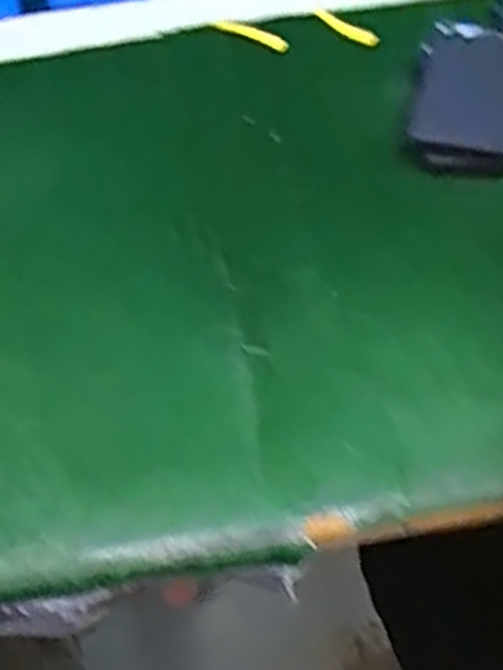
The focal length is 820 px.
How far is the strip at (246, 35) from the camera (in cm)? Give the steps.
Edges: (215, 22), (288, 50)
True span: about 4.4 cm
Span in the image = sqrt((288 - 215)^2 + (50 - 22)^2) = 78 px
Depth = focal length * true span / span in the image = 820 * 4.4 / 78 = 46.3 cm
